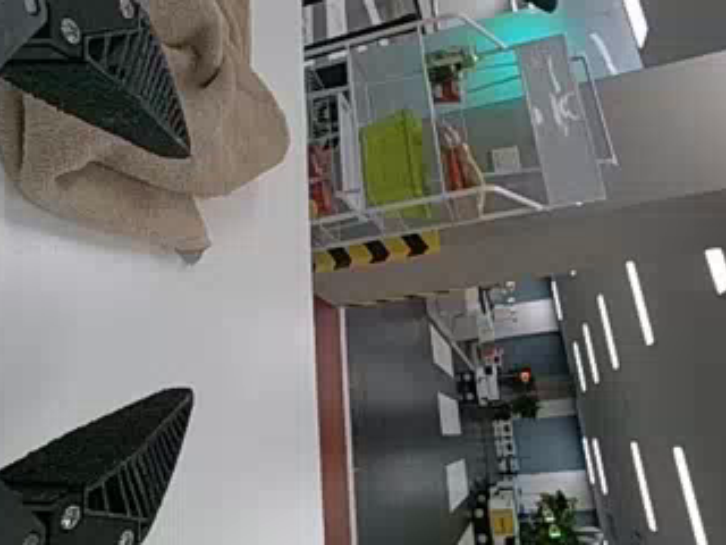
<question>Along the viewing direction, how far away is the spot at (450, 189)? Roughly is fine.</question>
<answer>About 5 ft</answer>
<question>What distance separates the spot at (647, 323) from the camera? Roughly is fine.</question>
<answer>About 19 ft</answer>
<question>Locate the towel and estimate the distance from the camera (feet). If something is missing from the image, reply "NOT_FOUND".</question>
<answer>(150, 171), 1 ft</answer>
